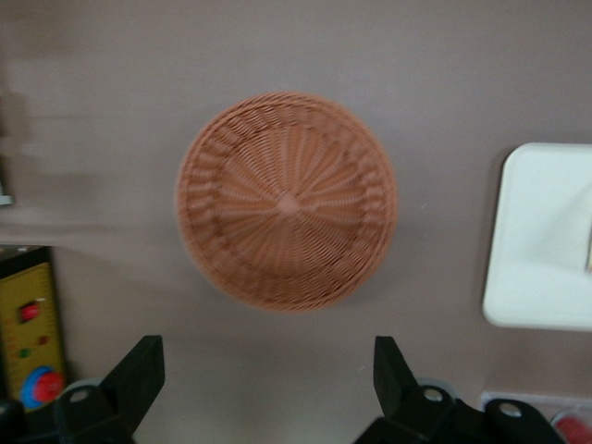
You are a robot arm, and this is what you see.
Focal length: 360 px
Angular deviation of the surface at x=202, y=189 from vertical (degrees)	35°
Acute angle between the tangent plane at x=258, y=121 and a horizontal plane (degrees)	56°
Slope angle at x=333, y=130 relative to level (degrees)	59°
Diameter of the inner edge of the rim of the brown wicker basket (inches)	11 in
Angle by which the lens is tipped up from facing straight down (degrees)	11°
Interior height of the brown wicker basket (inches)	2 in
